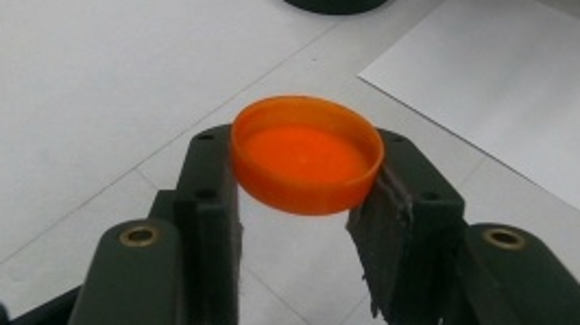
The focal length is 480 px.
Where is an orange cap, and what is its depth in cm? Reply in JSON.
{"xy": [306, 153], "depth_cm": 10.2}
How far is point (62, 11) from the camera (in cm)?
22.2
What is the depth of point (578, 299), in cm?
6.5
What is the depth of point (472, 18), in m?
0.23
